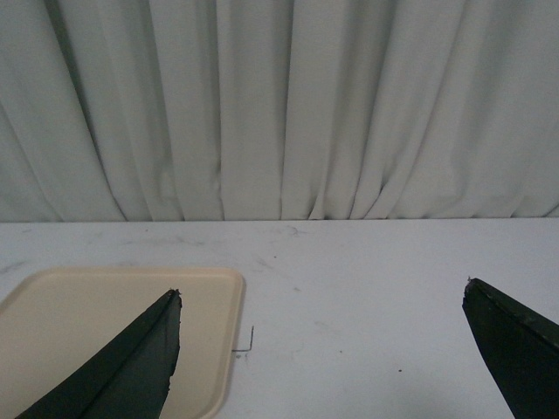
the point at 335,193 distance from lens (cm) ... 60
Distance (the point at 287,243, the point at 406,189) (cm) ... 22
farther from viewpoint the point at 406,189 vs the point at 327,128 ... point at 406,189
